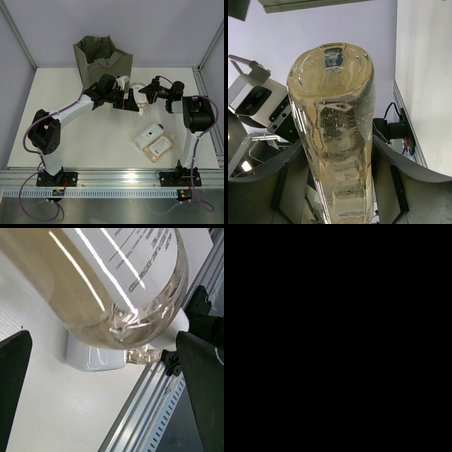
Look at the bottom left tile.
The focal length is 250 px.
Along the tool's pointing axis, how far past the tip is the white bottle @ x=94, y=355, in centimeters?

Something like 6.5 centimeters.

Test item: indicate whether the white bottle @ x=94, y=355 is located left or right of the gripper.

Left, no doubt.

